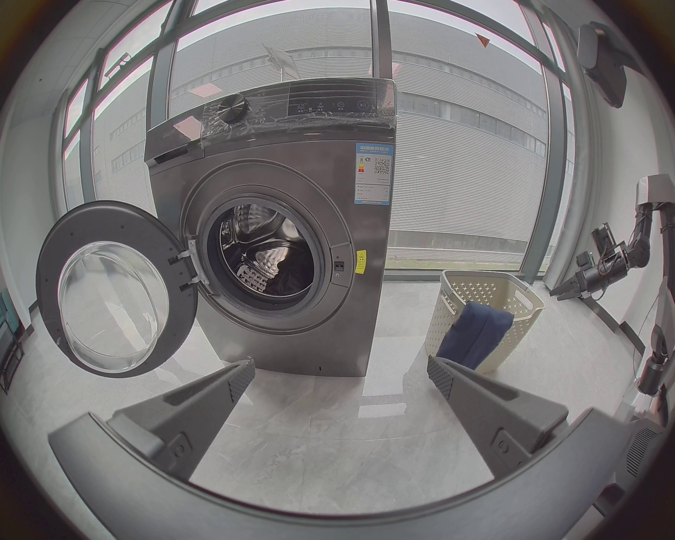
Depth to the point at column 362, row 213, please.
337 mm

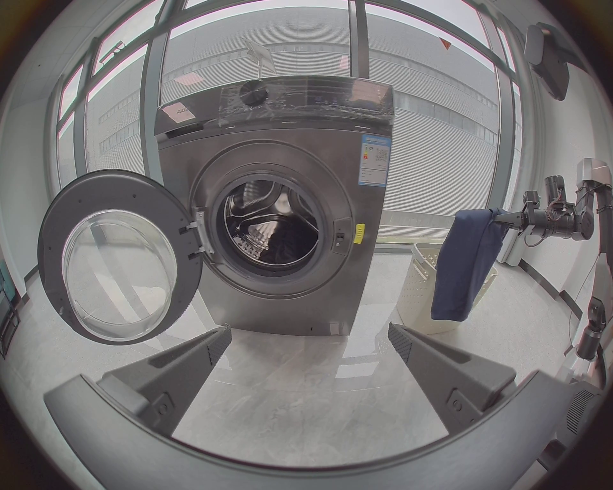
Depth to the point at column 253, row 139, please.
311 mm

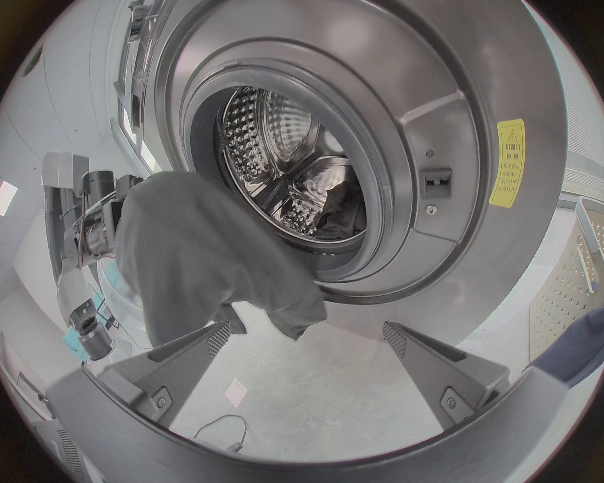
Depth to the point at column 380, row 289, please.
211 mm

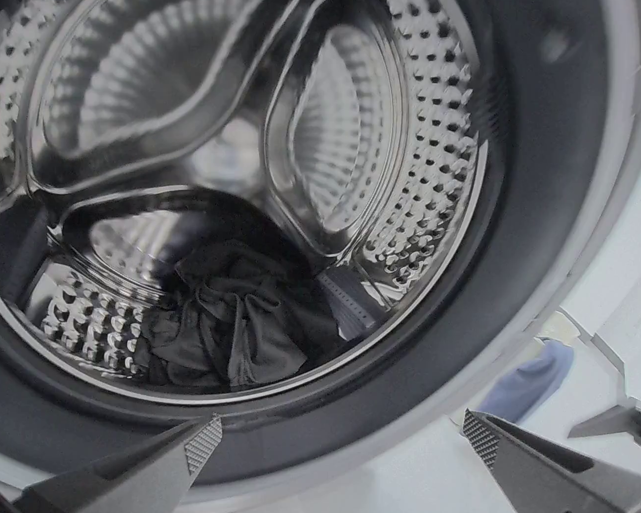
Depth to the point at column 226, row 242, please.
322 mm

